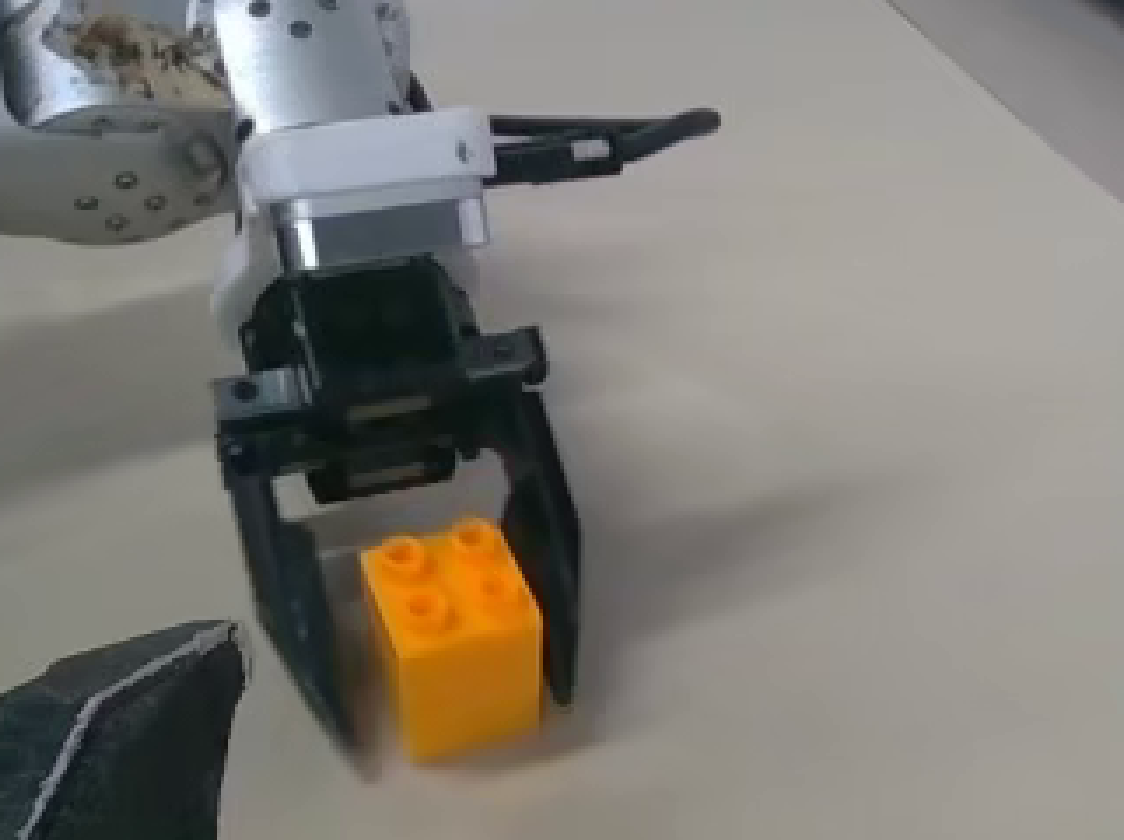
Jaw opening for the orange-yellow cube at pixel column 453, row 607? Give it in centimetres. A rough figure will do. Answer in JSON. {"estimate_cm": 3}
